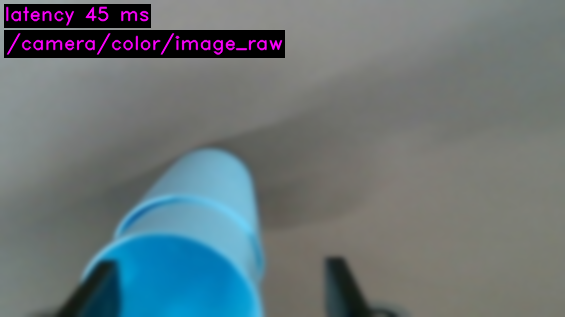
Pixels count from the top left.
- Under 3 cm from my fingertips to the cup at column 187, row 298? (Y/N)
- N.
